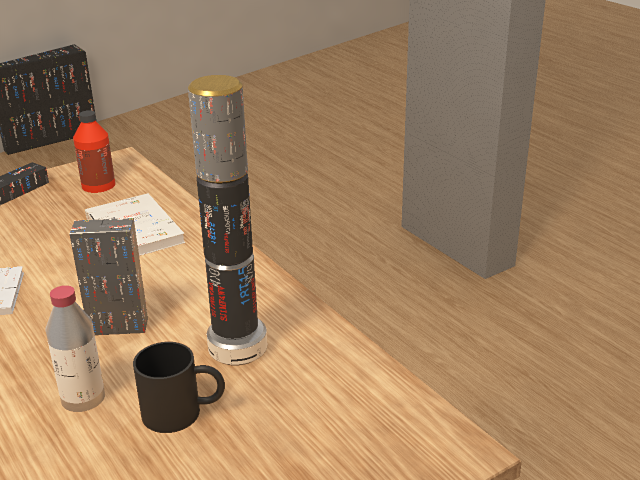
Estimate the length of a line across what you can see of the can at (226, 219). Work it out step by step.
Real size ~ 6.3 cm
Edges: (201, 221), (250, 218)
Apparent size = sqrt((250 - 201)**2 + (221 - 218)**2) = 49 px
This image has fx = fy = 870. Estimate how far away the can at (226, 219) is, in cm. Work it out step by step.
Depth = focal length * real size / apparent size = 870 * 6.3 / 49 = 111.9 cm
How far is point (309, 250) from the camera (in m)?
3.058
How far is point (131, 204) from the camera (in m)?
1.601
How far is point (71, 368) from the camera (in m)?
1.101
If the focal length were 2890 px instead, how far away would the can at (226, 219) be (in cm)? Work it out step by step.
Depth = focal length * real size / apparent size = 2890 * 6.3 / 49 = 371.6 cm
